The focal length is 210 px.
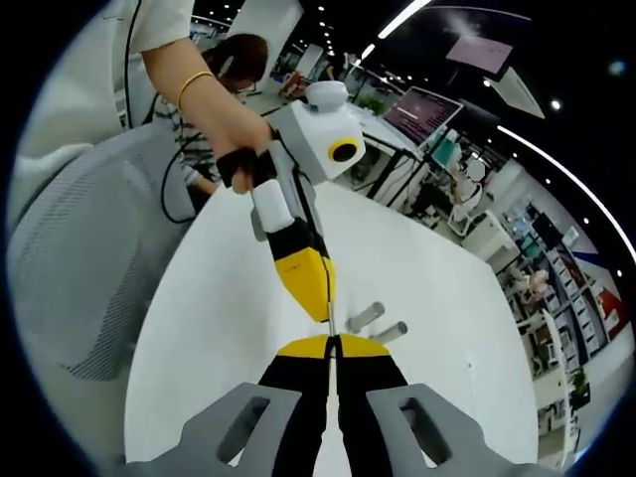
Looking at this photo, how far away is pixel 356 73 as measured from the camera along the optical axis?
3.846 meters

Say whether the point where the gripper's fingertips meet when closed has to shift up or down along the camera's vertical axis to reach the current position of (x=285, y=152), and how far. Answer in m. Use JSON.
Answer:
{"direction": "up", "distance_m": 0.131}

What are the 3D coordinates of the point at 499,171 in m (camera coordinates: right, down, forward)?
(4.778, -1.998, 4.212)

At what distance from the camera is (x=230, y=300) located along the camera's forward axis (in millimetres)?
233

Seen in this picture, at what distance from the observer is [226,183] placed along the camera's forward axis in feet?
0.597

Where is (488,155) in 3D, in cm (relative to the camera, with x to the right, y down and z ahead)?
(457.7, -250.2, 437.3)

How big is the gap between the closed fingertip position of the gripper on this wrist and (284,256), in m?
0.062

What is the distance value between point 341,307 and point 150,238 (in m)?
0.301

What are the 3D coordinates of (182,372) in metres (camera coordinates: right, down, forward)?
(-0.152, 0.134, 0.147)

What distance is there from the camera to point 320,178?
19.6cm

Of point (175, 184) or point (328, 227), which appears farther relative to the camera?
point (328, 227)

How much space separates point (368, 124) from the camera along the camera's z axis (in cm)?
59.4

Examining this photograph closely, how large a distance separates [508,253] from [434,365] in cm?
382.9

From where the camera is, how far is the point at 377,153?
2.339 m

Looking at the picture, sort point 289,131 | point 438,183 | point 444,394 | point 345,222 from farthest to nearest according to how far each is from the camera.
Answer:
point 438,183 → point 345,222 → point 444,394 → point 289,131

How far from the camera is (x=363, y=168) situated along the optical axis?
2536mm

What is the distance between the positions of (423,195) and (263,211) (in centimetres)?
245.5

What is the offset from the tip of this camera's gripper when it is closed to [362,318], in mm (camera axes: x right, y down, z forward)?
(40, 39, 139)

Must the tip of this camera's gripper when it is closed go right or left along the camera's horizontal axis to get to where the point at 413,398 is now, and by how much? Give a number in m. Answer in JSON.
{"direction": "right", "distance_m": 0.022}

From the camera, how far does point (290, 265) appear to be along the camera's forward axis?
12.9 cm

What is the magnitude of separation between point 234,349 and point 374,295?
24.4 cm

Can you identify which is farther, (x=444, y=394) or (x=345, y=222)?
(x=345, y=222)

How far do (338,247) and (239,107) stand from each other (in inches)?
11.59

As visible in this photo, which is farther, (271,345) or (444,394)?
(444,394)

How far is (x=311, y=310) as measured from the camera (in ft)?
0.421

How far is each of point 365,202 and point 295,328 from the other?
0.423 metres

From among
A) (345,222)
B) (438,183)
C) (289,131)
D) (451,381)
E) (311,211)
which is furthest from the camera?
(438,183)
